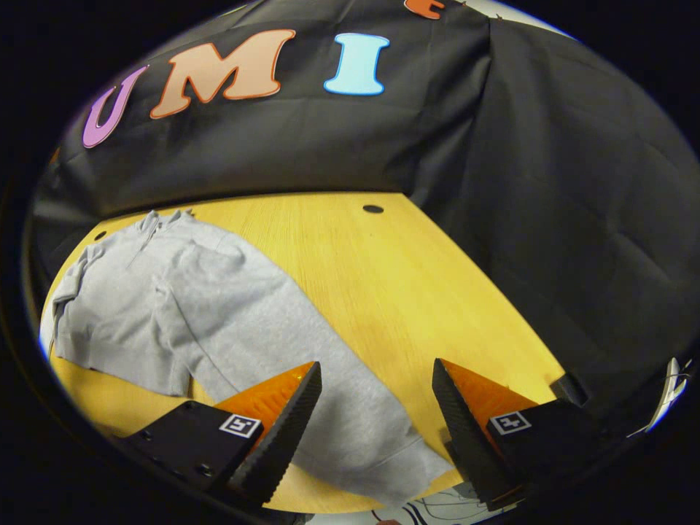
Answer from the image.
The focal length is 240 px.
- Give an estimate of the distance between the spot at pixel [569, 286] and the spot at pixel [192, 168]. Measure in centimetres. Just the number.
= 118.3
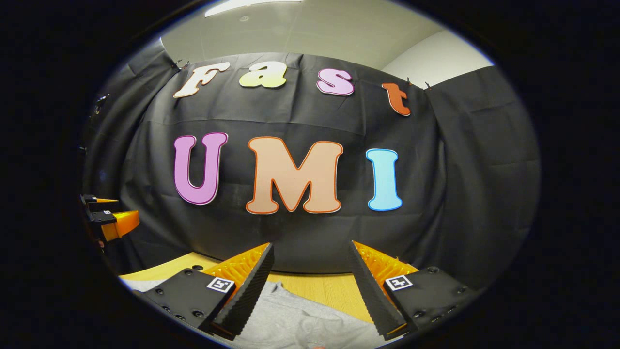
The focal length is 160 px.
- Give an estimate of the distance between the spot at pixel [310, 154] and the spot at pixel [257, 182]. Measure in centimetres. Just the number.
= 24.2
